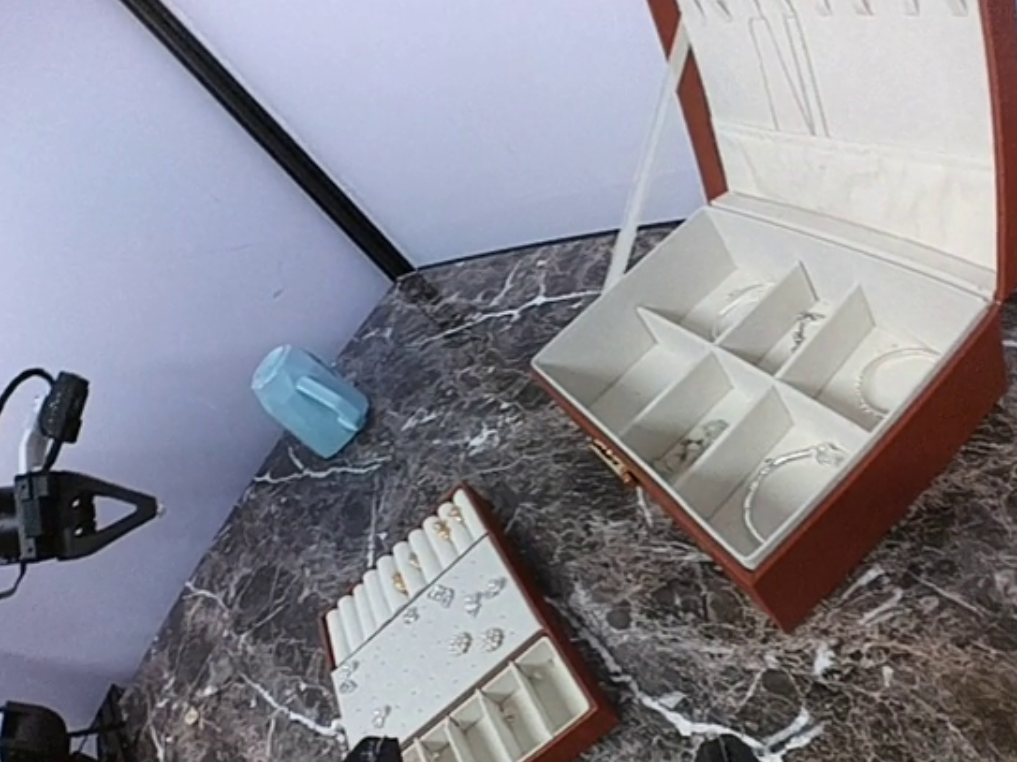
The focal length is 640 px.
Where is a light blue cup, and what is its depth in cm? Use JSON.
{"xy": [306, 397], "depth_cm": 61.0}
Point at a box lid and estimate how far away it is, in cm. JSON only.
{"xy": [845, 88], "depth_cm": 26.6}
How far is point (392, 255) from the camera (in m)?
0.898
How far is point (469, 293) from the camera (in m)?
0.696
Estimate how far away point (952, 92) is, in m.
0.211
